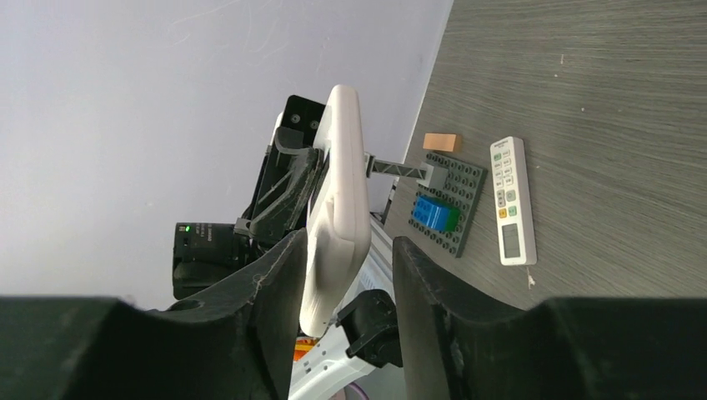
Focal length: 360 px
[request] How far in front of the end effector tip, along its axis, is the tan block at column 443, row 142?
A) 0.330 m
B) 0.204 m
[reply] A
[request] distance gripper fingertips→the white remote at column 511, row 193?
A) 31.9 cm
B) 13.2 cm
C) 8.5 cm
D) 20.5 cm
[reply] A
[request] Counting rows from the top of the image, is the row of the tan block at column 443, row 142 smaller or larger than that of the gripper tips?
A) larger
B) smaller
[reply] B
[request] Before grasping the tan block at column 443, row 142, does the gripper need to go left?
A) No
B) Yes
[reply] A
